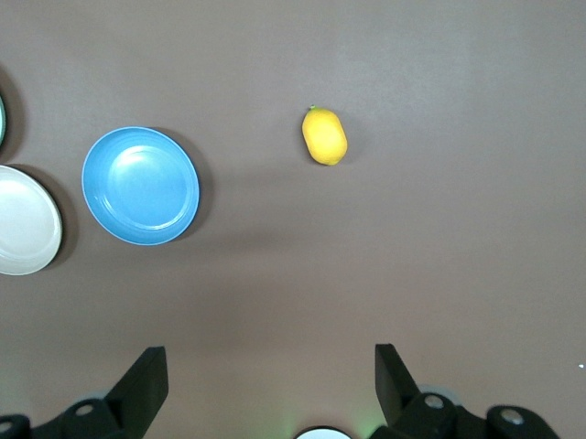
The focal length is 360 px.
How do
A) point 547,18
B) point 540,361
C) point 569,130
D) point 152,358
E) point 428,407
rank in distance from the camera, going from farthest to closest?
point 540,361
point 569,130
point 547,18
point 152,358
point 428,407

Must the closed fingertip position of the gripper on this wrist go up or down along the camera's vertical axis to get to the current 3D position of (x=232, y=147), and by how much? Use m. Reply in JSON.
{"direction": "up", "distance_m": 0.180}

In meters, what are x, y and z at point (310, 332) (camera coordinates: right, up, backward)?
(0.029, -0.205, -0.649)

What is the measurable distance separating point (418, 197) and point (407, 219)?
40 millimetres

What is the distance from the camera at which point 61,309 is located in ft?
2.21

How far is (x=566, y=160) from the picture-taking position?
548 mm

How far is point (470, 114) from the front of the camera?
0.54 meters

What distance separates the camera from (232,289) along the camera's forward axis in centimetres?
63.9

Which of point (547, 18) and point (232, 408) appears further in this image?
point (232, 408)

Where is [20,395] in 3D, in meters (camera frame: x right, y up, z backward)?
(-0.569, -0.363, -0.730)

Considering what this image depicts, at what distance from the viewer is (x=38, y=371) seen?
2.339 feet

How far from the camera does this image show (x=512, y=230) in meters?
0.58

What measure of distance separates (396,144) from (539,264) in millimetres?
320

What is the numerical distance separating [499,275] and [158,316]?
61.4cm

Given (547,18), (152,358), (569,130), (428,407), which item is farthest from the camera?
(569,130)

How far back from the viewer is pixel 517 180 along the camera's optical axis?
560 millimetres

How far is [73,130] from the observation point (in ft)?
1.93

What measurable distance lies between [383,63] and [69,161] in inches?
21.33

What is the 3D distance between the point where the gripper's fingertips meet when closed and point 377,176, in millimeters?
454

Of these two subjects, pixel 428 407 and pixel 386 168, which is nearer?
pixel 428 407

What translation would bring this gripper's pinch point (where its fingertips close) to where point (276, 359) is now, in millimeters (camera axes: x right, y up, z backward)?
(-23, -203, -504)

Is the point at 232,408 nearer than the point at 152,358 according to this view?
No

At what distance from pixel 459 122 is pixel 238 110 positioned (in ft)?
1.13

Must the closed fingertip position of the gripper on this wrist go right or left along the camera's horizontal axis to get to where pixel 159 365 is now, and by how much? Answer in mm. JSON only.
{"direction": "left", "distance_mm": 43}

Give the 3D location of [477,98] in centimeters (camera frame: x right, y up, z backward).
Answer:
(27.7, 18.7, -53.5)

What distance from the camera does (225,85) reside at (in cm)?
55.5

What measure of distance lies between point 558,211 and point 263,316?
1.727 ft
